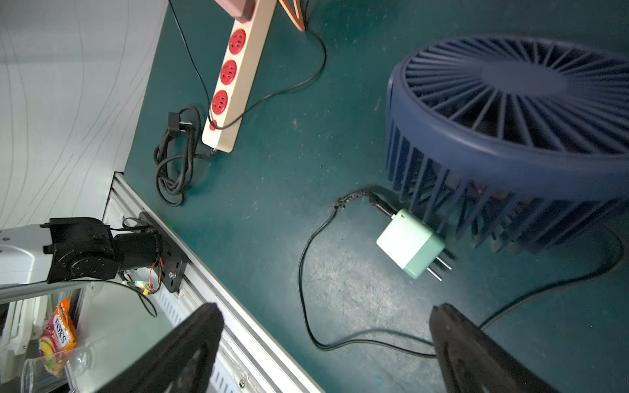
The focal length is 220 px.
Estimate the camera's range to the spot at (543,157). In m, please. No need to be exact. Answer: 0.09 meters
Estimate the camera's range to the spot at (405,115). In m, please. No need to be exact. Answer: 0.12 meters
Estimate the camera's range to the spot at (335,302). In m, please. No need to be exact. Answer: 0.25 meters
Estimate the camera's range to the spot at (513,123). In m, please. No need to be exact. Answer: 0.11 meters
Estimate the camera's range to the spot at (413,67). In m, please. No need to be exact. Answer: 0.14 meters
Estimate the camera's range to the spot at (101,343). In m, please. No need to be exact. Answer: 0.54 meters
